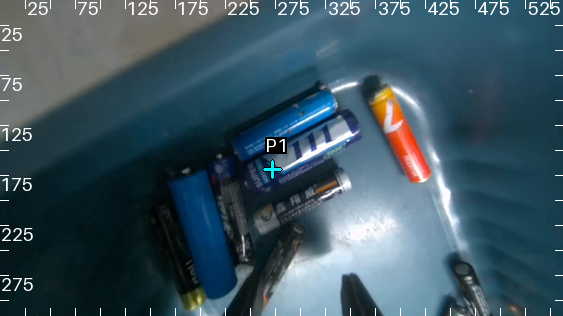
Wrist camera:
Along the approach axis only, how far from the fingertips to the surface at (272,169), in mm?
11 mm

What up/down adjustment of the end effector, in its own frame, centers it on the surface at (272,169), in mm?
45 mm up

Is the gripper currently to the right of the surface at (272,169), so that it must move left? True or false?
true

